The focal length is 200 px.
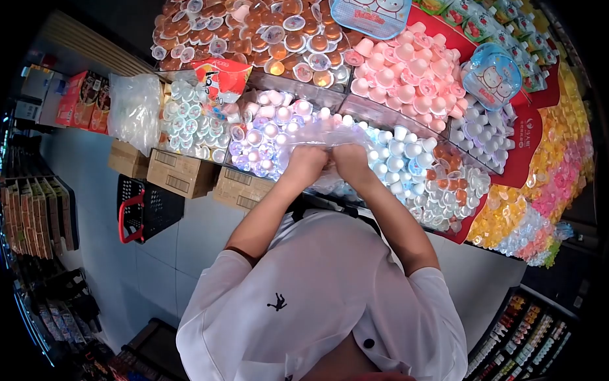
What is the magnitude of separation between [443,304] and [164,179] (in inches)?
45.21

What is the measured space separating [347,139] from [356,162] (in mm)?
72

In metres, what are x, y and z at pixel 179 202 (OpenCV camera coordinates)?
(-1.037, 0.105, 1.447)

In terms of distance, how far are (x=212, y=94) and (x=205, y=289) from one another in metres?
0.432

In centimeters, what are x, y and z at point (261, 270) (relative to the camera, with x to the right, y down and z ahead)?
(-6.5, 12.2, 28.6)

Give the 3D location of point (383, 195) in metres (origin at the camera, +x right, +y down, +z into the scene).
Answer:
(0.166, 0.011, 0.403)

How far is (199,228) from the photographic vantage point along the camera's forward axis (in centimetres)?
145.2

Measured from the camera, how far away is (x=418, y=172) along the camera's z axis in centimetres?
49.6

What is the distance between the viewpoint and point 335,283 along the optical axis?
25.7 centimetres

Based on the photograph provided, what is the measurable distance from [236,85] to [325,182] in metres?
0.333

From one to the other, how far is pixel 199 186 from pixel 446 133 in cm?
101.6

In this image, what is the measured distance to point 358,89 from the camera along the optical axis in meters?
0.413

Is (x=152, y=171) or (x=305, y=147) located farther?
(x=152, y=171)

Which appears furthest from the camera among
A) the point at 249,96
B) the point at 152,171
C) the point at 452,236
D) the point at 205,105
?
the point at 152,171

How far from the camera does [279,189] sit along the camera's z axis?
0.448 metres

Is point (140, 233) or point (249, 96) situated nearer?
point (249, 96)

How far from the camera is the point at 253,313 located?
21.3cm

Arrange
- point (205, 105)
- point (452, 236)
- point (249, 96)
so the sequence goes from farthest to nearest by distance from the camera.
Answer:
point (452, 236) → point (249, 96) → point (205, 105)

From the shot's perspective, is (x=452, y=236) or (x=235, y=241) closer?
(x=235, y=241)

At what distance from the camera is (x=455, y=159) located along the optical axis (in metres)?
0.495

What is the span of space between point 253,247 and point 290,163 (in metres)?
0.207

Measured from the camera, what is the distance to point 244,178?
100.0 cm

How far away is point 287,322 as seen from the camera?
20.4cm
